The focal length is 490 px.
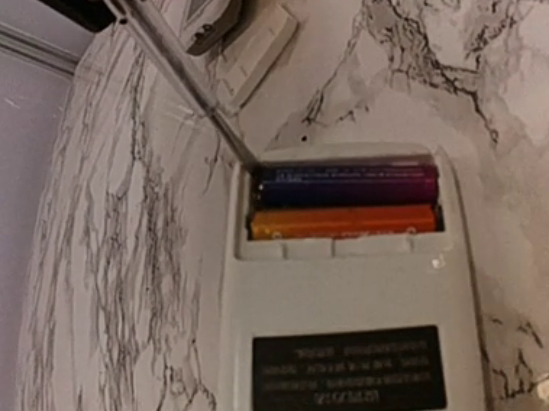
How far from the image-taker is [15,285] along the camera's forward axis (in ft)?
2.10

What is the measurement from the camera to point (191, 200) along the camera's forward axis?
0.786ft

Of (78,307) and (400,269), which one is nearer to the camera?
(400,269)

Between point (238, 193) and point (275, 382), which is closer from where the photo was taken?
point (275, 382)

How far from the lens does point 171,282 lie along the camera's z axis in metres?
0.23

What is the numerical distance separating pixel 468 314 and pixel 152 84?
1.051 ft

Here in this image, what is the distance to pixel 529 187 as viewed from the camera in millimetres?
102

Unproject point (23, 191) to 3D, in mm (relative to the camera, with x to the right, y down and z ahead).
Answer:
(-393, -23, 702)

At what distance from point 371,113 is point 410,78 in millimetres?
17

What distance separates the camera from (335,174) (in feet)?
0.38

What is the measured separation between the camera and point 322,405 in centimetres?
8.5

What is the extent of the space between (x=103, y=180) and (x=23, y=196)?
397mm

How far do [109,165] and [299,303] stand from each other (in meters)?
0.33

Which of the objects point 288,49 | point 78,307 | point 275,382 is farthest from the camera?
point 78,307

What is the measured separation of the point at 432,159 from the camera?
11.5cm

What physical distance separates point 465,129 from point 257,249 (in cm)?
6.4

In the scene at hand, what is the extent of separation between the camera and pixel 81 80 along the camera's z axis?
684 millimetres

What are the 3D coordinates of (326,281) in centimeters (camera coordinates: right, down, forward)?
(1.1, 1.5, 9.8)

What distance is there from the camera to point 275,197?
0.12 m

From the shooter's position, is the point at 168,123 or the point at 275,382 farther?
the point at 168,123

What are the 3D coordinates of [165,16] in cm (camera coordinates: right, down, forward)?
(-9.9, -16.4, 40.3)

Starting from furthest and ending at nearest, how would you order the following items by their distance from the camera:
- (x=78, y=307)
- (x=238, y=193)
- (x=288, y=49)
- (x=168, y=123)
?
(x=78, y=307) > (x=168, y=123) > (x=288, y=49) > (x=238, y=193)

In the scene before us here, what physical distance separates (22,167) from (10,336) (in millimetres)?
263
